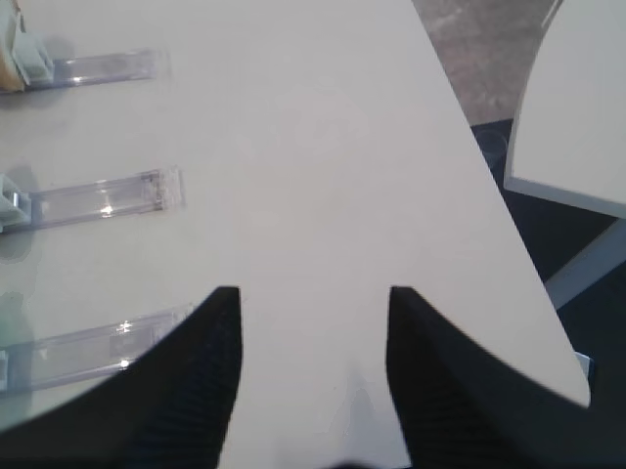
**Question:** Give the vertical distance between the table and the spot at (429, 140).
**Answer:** 0.0 centimetres.

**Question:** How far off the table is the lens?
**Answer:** 34.8 centimetres.

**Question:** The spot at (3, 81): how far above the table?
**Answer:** 3.9 centimetres.

